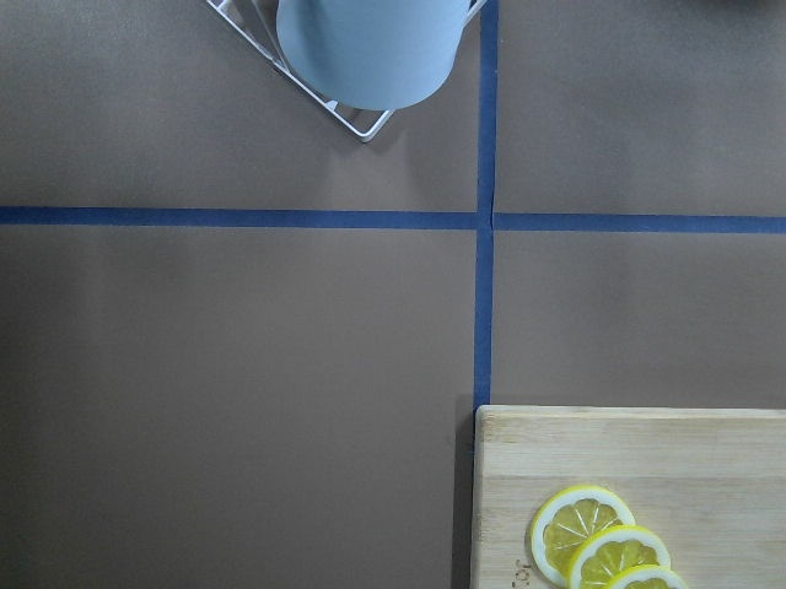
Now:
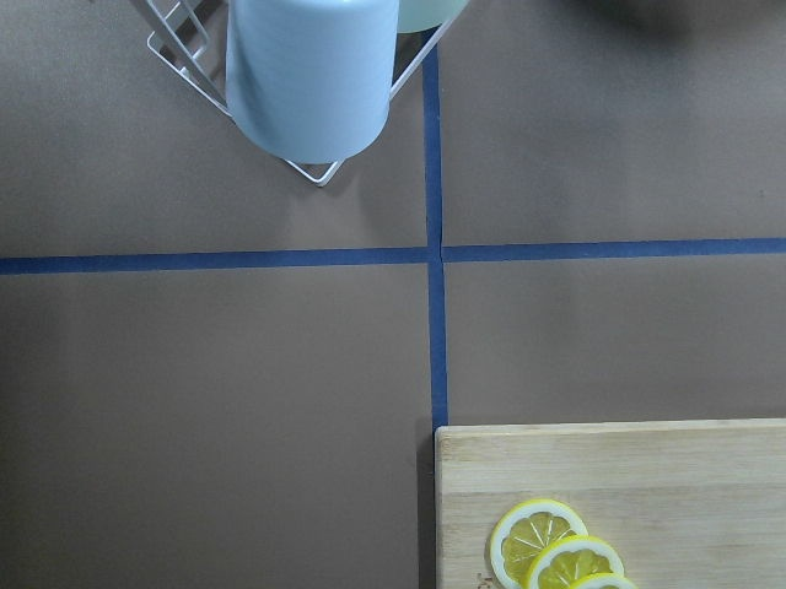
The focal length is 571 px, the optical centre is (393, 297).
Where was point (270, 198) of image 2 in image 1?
[310, 152]
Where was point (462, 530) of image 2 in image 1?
[502, 515]
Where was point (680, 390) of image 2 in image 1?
[739, 377]
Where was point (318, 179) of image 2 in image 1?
[364, 133]
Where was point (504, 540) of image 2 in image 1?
[546, 527]
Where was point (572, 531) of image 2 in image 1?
[619, 521]
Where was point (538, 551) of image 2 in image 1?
[582, 540]
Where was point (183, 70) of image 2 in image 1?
[223, 4]
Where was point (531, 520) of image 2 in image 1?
[575, 507]
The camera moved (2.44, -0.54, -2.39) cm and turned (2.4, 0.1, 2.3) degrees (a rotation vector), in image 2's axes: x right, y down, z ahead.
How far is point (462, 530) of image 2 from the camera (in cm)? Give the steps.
In image 1: (502, 515)
Lens distortion: small
Corrected for the turn = (502, 515) rotated by (-2.4, -0.1, -2.3) degrees = (512, 538)
Shift in x = 512 − 462 = 50 px
Pixels from centre = 512 − 393 = 119 px
Depth = (focal length × move right − pixels from centre × move ahead) / shift = (571 × 2.44 − 119 × (-2.39)) / 50 = (1393.24 − (-284.41)) / 50 = 1677.65 / 50 = 33.6 cm
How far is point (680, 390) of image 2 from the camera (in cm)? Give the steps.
In image 1: (739, 377)
Lens distortion: small
Corrected for the turn = (739, 377) rotated by (-2.4, -0.1, -2.3) degrees = (743, 387)
Shift in x = 743 − 680 = 63 px
Pixels from centre = 743 − 393 = 350 px
Depth = (focal length × move right − pixels from centre × move ahead) / shift = (571 × 2.44 − 350 × (-2.39)) / 63 = (1393.24 − (-836.5)) / 63 = 2229.74 / 63 = 35.4 cm
